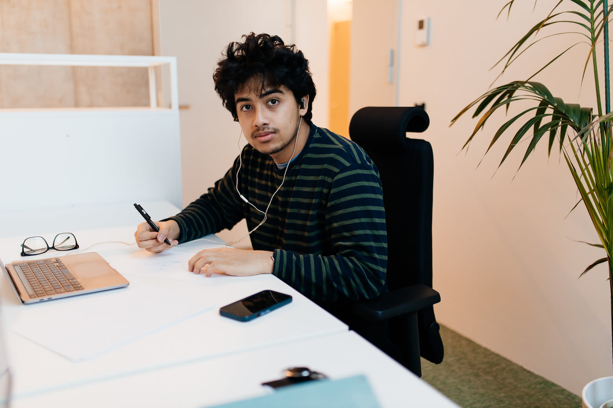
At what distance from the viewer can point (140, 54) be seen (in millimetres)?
3275

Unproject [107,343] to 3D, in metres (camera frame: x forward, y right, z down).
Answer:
(0.80, -0.31, 0.22)

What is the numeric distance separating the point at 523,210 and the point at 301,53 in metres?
1.20

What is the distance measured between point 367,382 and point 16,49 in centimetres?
323

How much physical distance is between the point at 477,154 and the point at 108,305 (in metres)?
1.78

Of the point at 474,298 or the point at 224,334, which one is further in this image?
the point at 474,298

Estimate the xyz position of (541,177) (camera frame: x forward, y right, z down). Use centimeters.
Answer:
(196, 91, -10)

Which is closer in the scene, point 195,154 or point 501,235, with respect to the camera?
point 501,235

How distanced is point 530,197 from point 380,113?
38.2 inches

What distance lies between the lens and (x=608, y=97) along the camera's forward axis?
4.43ft

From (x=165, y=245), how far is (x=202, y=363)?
67 cm

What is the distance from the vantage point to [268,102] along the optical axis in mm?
1356

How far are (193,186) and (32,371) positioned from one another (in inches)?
105

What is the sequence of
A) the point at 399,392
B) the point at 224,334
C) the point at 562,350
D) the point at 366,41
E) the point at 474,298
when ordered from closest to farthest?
the point at 399,392 < the point at 224,334 < the point at 562,350 < the point at 474,298 < the point at 366,41

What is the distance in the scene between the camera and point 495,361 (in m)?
2.20

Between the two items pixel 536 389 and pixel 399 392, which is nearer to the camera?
pixel 399 392

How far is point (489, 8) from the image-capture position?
2.15 metres

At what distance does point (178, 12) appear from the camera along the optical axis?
3.14 m

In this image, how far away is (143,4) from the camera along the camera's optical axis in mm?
3260

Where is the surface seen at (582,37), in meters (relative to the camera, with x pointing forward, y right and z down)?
(1.77, 0.96, -0.58)

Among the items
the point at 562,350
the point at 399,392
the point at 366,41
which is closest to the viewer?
the point at 399,392

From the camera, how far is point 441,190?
2498 millimetres

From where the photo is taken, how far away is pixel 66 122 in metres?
1.90
